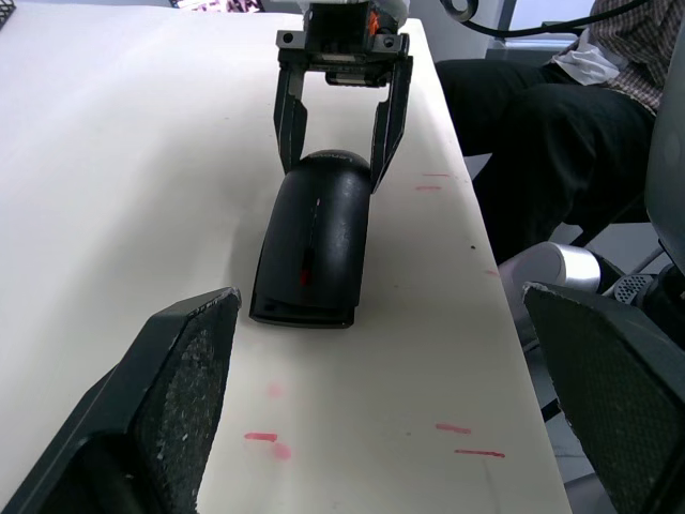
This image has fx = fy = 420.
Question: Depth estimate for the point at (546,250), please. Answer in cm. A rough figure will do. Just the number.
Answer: 49

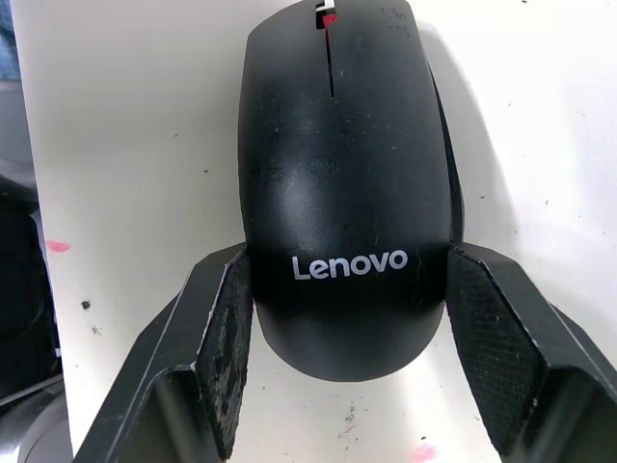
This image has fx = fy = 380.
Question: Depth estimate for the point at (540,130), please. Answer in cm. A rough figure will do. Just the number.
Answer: 13

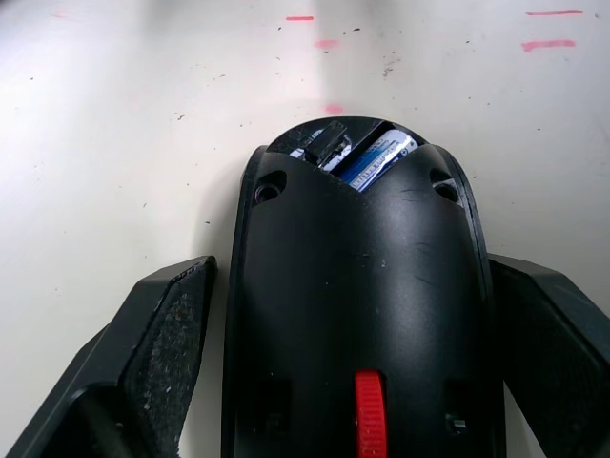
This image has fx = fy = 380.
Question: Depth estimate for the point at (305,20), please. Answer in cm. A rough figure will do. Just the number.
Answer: 17

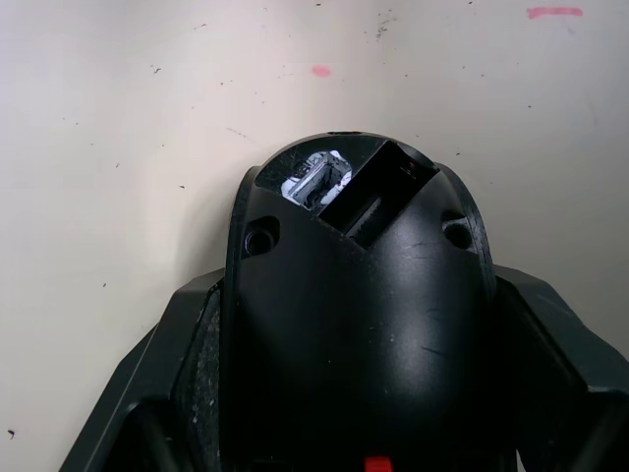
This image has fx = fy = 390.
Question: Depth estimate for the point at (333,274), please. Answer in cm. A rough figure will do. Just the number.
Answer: 8

